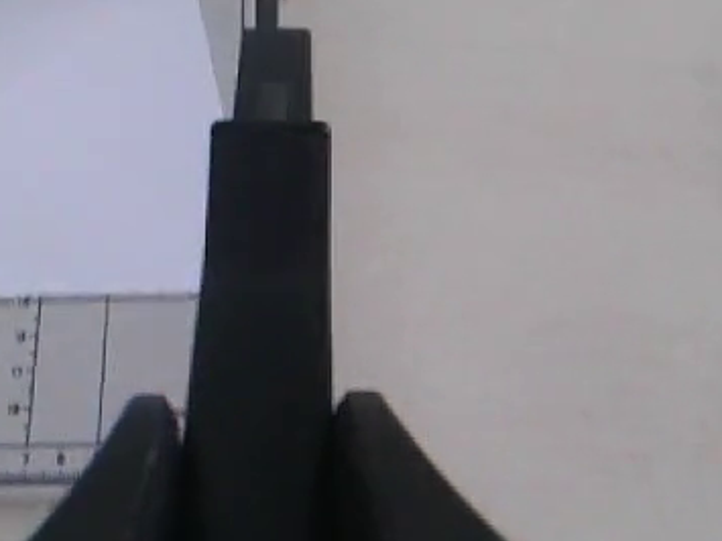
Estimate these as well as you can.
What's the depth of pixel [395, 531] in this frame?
About 3.3 in

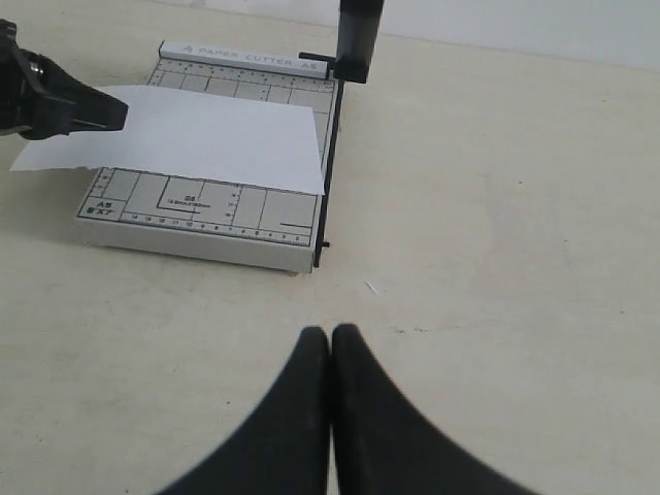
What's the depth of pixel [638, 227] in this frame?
About 18.0 in

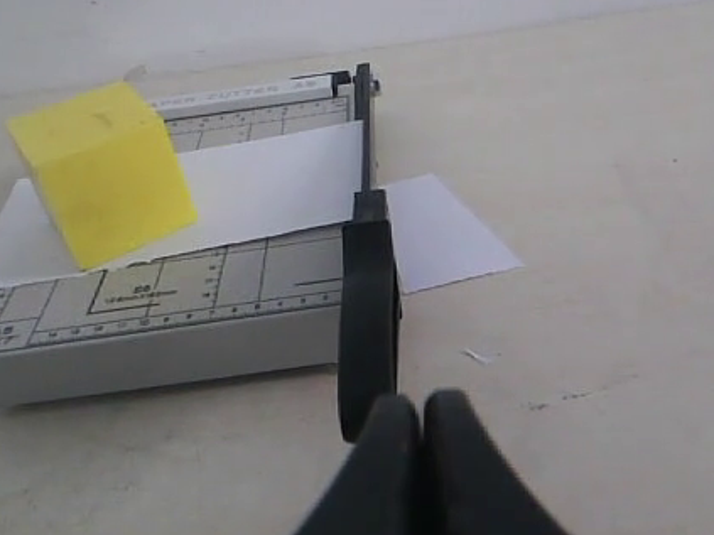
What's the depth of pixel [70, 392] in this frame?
About 15.5 in

